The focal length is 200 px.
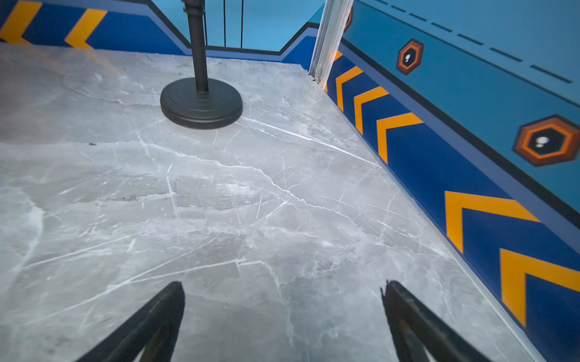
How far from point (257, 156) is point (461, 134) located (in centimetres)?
26.9

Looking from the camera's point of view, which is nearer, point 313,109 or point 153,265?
point 153,265

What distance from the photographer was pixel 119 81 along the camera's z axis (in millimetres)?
310

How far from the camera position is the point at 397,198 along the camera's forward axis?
26.1 cm

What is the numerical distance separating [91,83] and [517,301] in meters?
0.610

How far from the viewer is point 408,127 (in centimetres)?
33.3

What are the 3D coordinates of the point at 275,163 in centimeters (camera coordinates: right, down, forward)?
(-0.9, -1.5, 26.1)

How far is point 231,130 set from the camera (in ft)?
0.942

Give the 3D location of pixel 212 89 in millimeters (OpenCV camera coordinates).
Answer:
(-108, -123, 309)

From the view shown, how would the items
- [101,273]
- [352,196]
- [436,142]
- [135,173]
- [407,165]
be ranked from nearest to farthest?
[101,273] < [135,173] < [352,196] < [436,142] < [407,165]

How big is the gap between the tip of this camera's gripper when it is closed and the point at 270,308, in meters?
0.079

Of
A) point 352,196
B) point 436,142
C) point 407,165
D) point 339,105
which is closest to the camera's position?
point 352,196

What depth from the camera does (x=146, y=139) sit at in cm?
24.6

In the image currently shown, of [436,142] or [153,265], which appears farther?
[436,142]

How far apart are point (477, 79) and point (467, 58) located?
0.029 meters

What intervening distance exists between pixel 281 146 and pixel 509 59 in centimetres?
26.7

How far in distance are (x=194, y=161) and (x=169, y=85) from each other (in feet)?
0.466

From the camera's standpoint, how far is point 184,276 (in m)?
0.160

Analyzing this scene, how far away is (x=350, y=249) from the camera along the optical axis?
20.3 cm

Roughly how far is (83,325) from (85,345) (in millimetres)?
12

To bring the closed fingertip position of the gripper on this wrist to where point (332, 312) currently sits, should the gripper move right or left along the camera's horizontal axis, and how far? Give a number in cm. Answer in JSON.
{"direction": "right", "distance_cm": 4.1}

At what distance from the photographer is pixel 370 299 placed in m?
0.176

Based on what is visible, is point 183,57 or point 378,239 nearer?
point 378,239

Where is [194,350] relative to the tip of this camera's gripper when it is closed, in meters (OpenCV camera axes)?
(-0.057, 0.058, 0.040)

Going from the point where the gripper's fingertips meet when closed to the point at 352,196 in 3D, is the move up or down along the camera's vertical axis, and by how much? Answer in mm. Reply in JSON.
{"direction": "up", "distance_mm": 26}

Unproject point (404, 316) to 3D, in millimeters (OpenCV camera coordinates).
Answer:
(47, 51, 79)

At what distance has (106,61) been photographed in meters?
0.341
